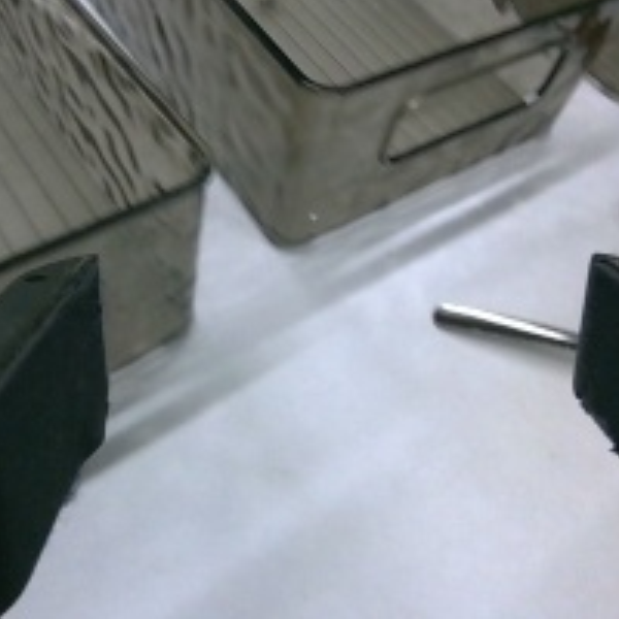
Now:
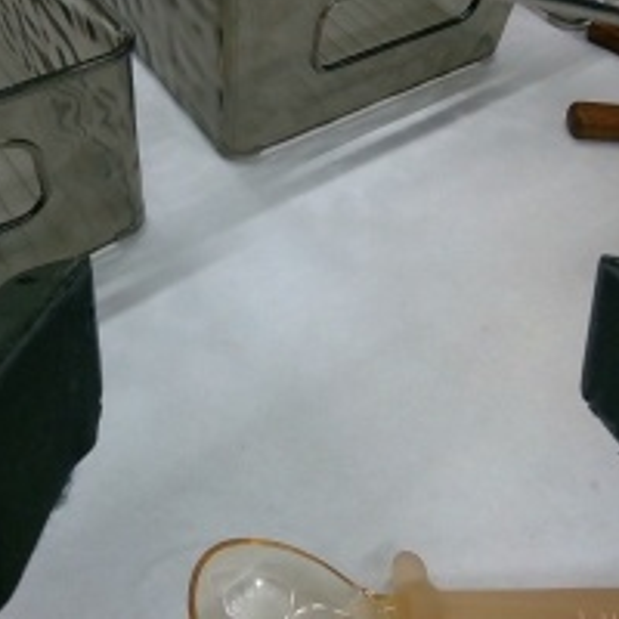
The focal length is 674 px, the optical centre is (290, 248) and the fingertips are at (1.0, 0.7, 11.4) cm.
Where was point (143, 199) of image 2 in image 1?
[194, 300]
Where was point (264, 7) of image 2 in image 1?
[343, 112]
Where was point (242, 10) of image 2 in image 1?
[320, 116]
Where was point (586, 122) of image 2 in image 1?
out of view
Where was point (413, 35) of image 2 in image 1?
[482, 121]
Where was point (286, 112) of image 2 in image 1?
[343, 201]
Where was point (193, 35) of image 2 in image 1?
[253, 122]
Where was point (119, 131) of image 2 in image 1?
[184, 251]
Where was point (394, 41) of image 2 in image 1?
[463, 128]
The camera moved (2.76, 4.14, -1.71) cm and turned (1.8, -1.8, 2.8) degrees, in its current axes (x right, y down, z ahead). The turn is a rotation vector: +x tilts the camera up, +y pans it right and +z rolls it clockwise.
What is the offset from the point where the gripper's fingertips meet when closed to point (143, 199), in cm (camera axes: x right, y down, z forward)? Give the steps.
Same point in image 1: (194, 300)
Lens distortion: small
Without the rotation = (194, 300) rotated by (-1.8, 1.8, -2.8) degrees = (218, 325)
Parallax in y = 325 - 199 = 126 px
Pixels from centre = 325 - 248 = 77 px
Depth = (focal length × move down - pixels from centre × move ahead) / parallax = (674 × 4.14 - 77 × (-1.71)) / 126 = (2790.36 - (-131.67)) / 126 = 2922.03 / 126 = 23.2 cm
Right of the camera = (x - centre x) × depth / focal length = (143 - 290) × 23.2 / 674 = -5.1 cm
Down from the camera = (y - centre y) × depth / focal length = (199 - 248) × 23.2 / 674 = -1.7 cm
Offset = (right, down, depth) - fingertips = (-5.1, -1.7, 23.2) - (1.0, 0.7, 11.4) = (-6.1, -2.4, 11.8) cm
Between the fingers? no
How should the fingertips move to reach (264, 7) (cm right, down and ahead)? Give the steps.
Same point in image 1: (343, 112)
Lens distortion: small
Without the rotation = (343, 112) rotated by (-1.8, 1.8, -2.8) degrees = (358, 131)
Parallax in y = 131 - 7 = 124 px
Pixels from centre = 131 - 248 = -117 px
Depth = (focal length × move down - pixels from centre × move ahead) / parallax = (674 × 4.14 - (-117) × (-1.71)) / 124 = (2790.36 - 200.07) / 124 = 2590.29 / 124 = 20.9 cm
Right of the camera = (x - centre x) × depth / focal length = (264 - 290) × 20.9 / 674 = -0.8 cm
Down from the camera = (y - centre y) × depth / focal length = (7 - 248) × 20.9 / 674 = -7.5 cm
Offset = (right, down, depth) - fingertips = (-0.8, -7.5, 20.9) - (1.0, 0.7, 11.4) = (-1.8, -8.2, 9.5) cm
Between the fingers? no
